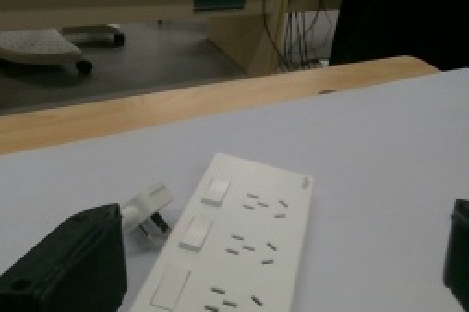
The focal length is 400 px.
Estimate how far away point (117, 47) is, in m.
1.934
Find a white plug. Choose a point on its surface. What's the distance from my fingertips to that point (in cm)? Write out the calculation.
Where the fingertips would meet: at (278, 226), depth: about 11.4 cm
White plug: at (141, 209), depth: about 26.0 cm
Ahead = object depth - fingertip depth = 26.0 - 11.4 = 14.6 cm
Right of the fingertips: about -7.6 cm
Down from the fingertips: about -0.1 cm
Straight-line distance = sqrt(ahead^2 + right^2 + down^2) = sqrt(14.6^2 + (-7.6)^2 + (-0.1)^2) = 16.5 cm
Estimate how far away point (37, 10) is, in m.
1.207
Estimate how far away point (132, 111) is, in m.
0.444
